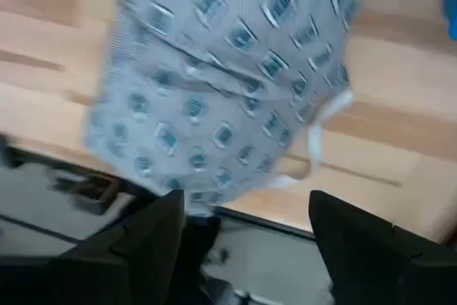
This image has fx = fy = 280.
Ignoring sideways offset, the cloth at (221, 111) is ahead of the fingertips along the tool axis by 0.08 m.
